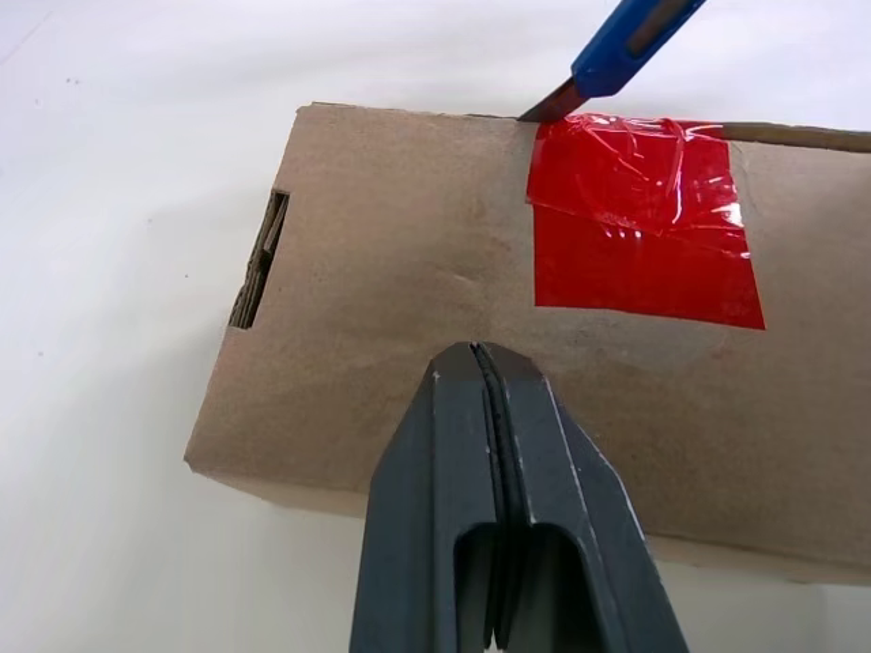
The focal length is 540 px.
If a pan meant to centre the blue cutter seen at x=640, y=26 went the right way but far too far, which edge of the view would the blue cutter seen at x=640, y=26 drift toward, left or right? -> left
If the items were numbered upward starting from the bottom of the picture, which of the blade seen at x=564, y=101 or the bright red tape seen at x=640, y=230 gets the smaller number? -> the bright red tape
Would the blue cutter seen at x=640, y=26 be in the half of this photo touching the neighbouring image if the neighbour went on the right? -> yes
